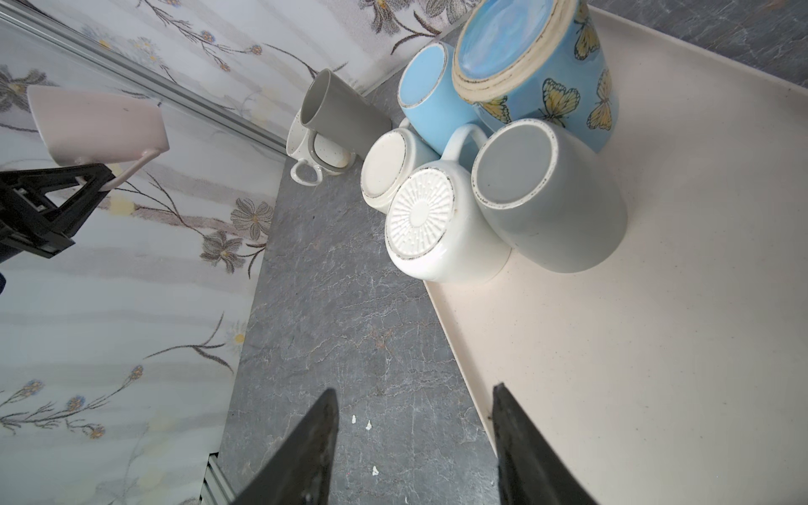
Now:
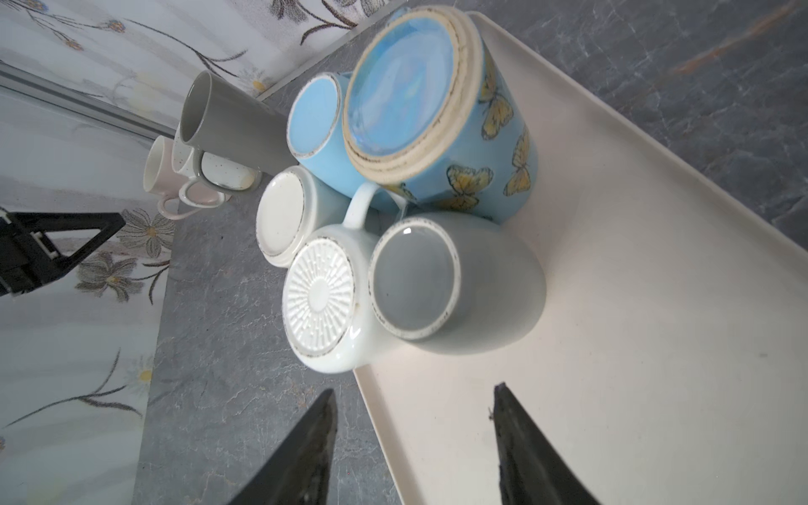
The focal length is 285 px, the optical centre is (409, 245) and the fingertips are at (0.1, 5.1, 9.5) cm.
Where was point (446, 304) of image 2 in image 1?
[545, 173]
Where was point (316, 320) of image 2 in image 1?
[417, 232]
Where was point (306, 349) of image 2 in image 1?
[407, 255]
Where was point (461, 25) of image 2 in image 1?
out of view
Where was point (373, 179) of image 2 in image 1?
[478, 101]
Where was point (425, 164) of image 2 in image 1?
[527, 75]
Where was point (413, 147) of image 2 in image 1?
[518, 61]
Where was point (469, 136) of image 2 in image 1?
[564, 52]
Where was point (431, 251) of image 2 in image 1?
[531, 141]
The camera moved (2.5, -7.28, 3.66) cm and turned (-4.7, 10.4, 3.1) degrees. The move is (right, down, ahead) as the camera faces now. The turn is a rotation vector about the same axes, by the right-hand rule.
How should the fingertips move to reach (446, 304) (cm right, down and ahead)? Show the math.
In image 1: (545, 173)
Lens distortion: small
Without the rotation = (545, 173) rotated by (4.7, -10.4, -3.1) degrees = (484, 147)
Shift in y = 147 − 304 = -157 px
Pixels from centre = 147 − 245 = -98 px
Depth = (focal length × move down − pixels from centre × move ahead) / shift = (285 × (-7.28) − (-98) × 3.66) / (-157) = (-2074.8 − (-358.68)) / (-157) = -1716.12 / (-157) = 10.9 cm
Right of the camera ≈ 1.4 cm
Down from the camera ≈ 2.1 cm
From the fingertips = (right, down, depth) − fingertips = (1.4, 2.1, 10.9) − (0.1, 5.1, 9.5) = (1.3, -3.0, 1.4) cm
Between the fingers? no
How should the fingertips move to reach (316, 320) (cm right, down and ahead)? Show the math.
In image 1: (417, 232)
Lens distortion: small
Without the rotation = (417, 232) rotated by (4.7, -10.4, -3.1) degrees = (363, 209)
Shift in y = 209 − 320 = -111 px
Pixels from centre = 209 − 245 = -36 px
Depth = (focal length × move down − pixels from centre × move ahead) / shift = (285 × (-7.28) − (-36) × 3.66) / (-111) = (-2074.8 − (-131.76)) / (-111) = -1943.04 / (-111) = 17.5 cm
Right of the camera ≈ -5.7 cm
Down from the camera ≈ 4.3 cm
From the fingertips = (right, down, depth) − fingertips = (-5.7, 4.3, 17.5) − (0.1, 5.1, 9.5) = (-5.8, -0.8, 8.0) cm
Between the fingers? no
